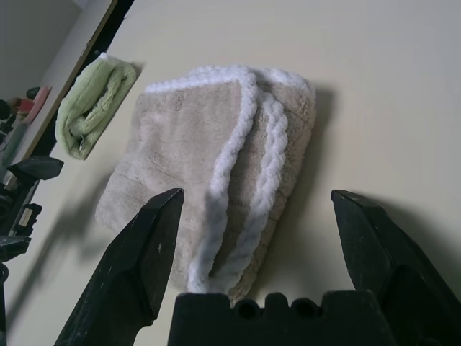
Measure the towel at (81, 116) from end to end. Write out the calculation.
Actual span: about 15.7 cm
Edges: (62, 147), (117, 60)
Apparent span = sqrt((117 - 62)^2 + (147 - 60)^2) = 103 px
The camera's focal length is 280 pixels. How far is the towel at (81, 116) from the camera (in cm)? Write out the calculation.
Depth = focal length * actual span / apparent span = 280 * 15.7 / 103 = 42.7 cm
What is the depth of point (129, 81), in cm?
42.7
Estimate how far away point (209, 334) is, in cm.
5.7
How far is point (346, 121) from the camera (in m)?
0.137
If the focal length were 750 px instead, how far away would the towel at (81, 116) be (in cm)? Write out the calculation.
Depth = focal length * actual span / apparent span = 750 * 15.7 / 103 = 114.3 cm
